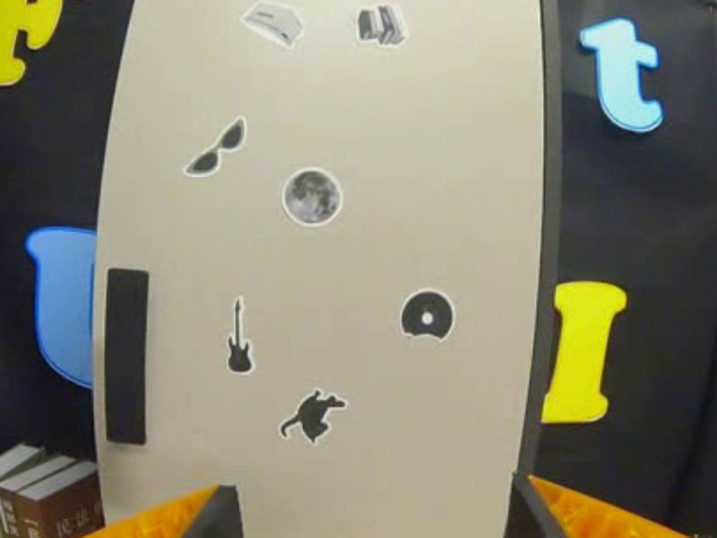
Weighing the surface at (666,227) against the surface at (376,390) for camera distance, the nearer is the surface at (376,390).
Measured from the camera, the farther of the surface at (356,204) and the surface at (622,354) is the surface at (622,354).
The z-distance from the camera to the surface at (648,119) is 1.11 m.
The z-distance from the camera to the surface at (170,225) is 0.43 m.
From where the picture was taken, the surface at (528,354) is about 0.50 m away.
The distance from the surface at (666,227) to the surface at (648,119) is 0.28 m.
